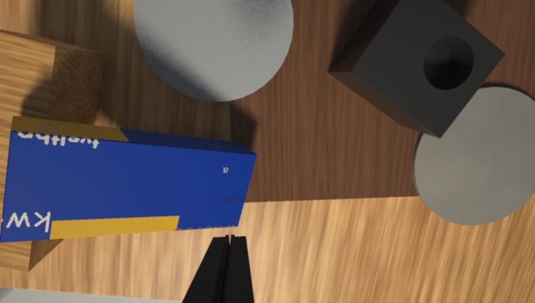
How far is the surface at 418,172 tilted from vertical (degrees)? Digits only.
89
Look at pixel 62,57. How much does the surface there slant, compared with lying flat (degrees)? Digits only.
90
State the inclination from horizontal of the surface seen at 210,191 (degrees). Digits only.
31
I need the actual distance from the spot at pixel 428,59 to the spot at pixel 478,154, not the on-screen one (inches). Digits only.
3
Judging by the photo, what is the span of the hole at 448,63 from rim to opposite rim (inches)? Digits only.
1
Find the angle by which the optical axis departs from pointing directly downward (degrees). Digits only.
14
